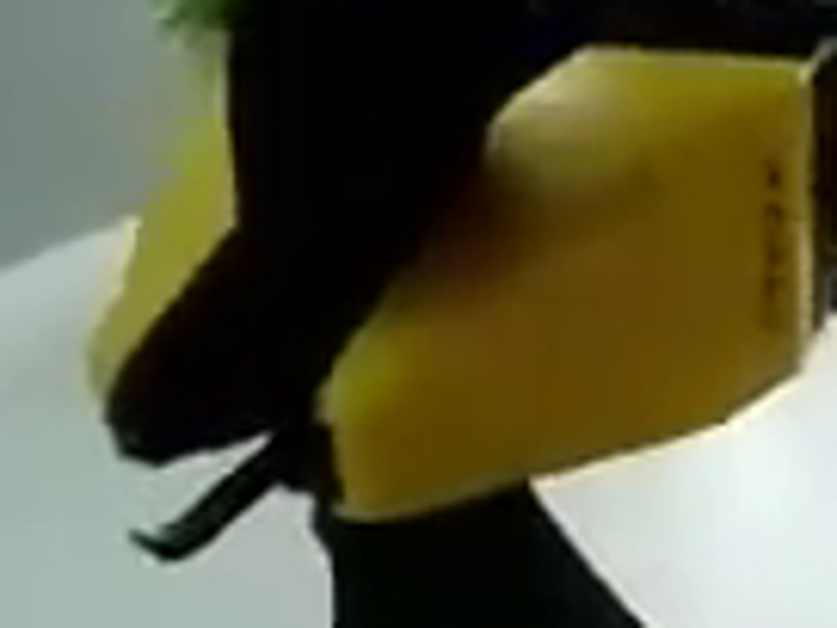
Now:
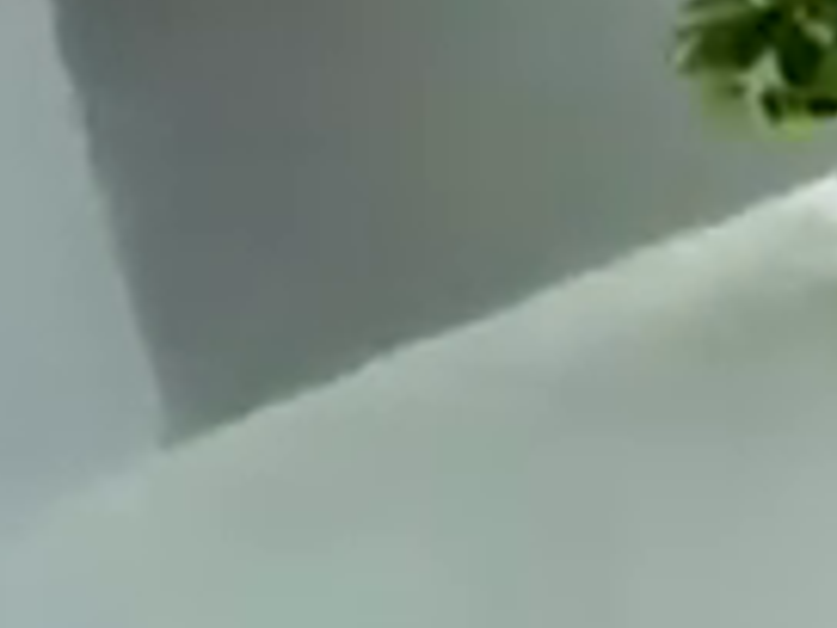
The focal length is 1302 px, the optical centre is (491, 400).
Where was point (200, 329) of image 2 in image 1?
out of view
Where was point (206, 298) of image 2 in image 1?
out of view
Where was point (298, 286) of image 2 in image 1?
out of view
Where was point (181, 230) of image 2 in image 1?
out of view
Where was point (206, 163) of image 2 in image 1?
out of view
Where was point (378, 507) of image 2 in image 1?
out of view
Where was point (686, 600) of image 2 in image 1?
out of view
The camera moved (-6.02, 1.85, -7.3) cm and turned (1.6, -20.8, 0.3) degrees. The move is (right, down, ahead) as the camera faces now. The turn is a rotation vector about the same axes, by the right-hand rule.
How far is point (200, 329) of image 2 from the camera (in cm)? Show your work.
Same point in image 1: out of view, so can't triangulate
Estimated depth ≈ 363.2 cm
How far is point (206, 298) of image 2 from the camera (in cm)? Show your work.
Same point in image 1: out of view, so can't triangulate
Estimated depth ≈ 358.4 cm
